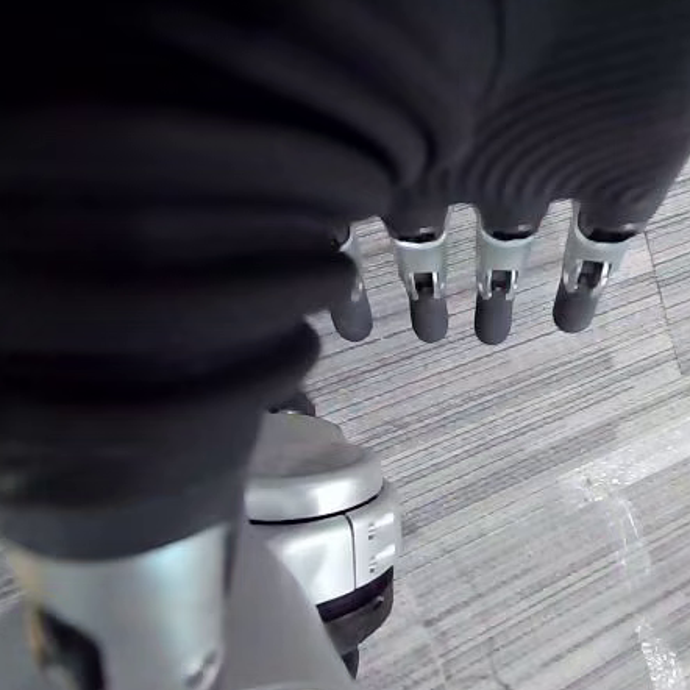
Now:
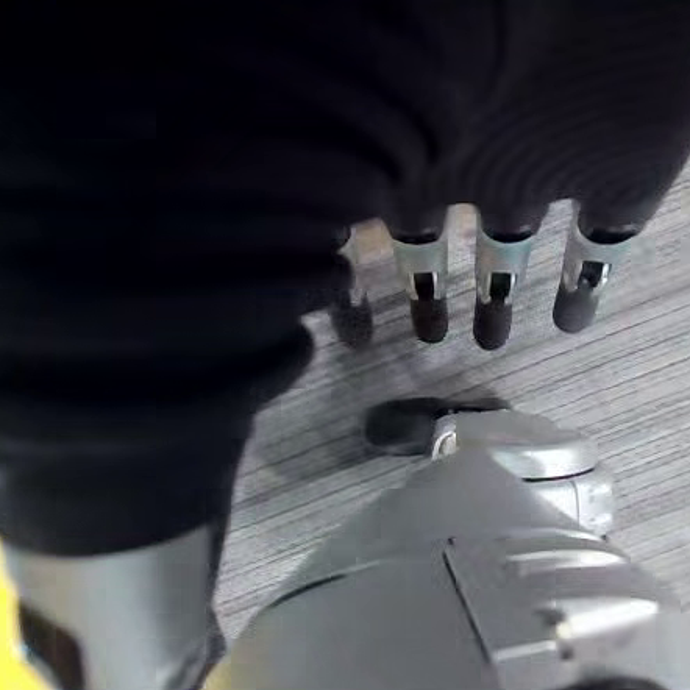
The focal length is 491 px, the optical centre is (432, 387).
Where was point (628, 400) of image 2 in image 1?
[439, 394]
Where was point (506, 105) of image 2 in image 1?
on the gripper
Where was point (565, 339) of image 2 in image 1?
[378, 330]
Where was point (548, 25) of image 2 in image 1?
on the gripper
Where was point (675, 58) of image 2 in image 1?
on the gripper
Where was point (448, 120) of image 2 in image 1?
on the gripper
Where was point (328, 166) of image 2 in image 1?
on the gripper
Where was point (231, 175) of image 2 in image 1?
on the gripper
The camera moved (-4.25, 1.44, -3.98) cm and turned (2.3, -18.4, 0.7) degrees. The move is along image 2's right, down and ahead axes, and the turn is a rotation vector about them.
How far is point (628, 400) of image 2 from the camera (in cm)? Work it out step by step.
Same point in image 1: (439, 394)
Lens distortion: small
With the camera's turn undone = (439, 394) rotated by (-2.3, 18.4, -0.7) degrees = (604, 414)
Parallax in x = 604 - 628 = -24 px
Pixels from centre = 604 - 432 = 172 px
Depth = (focal length * move right - pixels from centre * move ahead) / parallax = (491 * (-4.25) - 172 * (-3.98)) / (-24) = (-2086.75 - (-684.56)) / (-24) = -1402.19 / (-24) = 58.4 cm
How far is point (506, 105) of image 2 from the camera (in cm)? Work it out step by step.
Same point in image 1: it moves with the camera, so can't triangulate
Depth by eye ~ 6.4 cm
